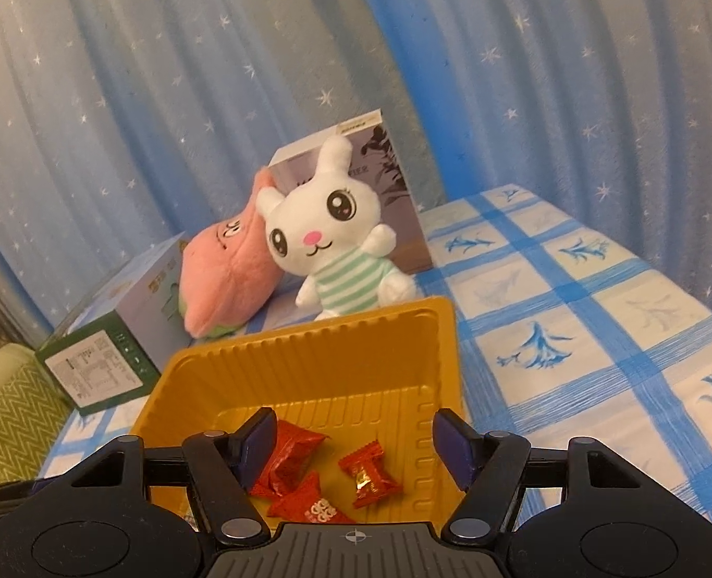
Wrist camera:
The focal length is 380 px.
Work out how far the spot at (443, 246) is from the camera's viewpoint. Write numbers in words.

Forty-nine centimetres.

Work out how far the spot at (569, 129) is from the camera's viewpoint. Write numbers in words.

Fifty-two centimetres.

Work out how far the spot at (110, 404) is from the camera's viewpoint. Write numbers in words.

Forty-six centimetres.

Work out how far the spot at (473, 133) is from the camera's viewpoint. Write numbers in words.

Fifty-nine centimetres.

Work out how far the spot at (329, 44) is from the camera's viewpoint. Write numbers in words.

Forty-eight centimetres.

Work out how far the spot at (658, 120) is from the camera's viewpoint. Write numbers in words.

Forty-three centimetres.

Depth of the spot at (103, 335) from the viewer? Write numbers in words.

Forty-one centimetres.

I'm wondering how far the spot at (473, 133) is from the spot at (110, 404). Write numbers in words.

Sixty-nine centimetres.

